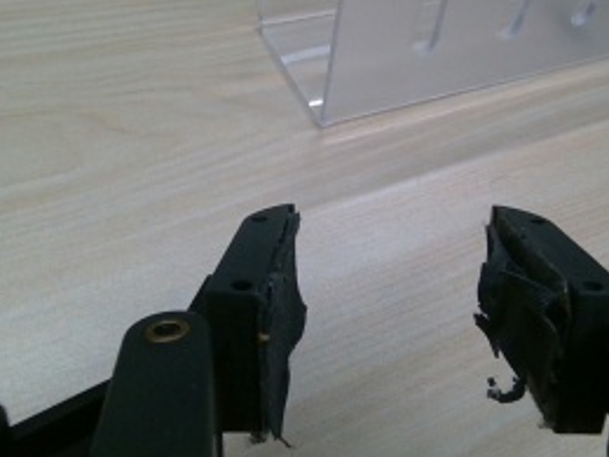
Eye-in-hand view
Compute the depth of pixel (366, 183) in camera coordinates. Round it.
7 inches

What is the Euclidean distance between pixel (366, 183) and pixel (347, 404)? Round it.
3 inches

For this image, determine the depth of pixel (347, 404). Round it.
5 inches

How far apart, point to point, are pixel (1, 371) and pixel (235, 118)? Round it.
4 inches

I'd like to know the distance between pixel (315, 254) and pixel (167, 191). Round it.
2 inches

Is the distance from the camera to pixel (235, 118) greater than the distance to pixel (1, 371)?
Yes

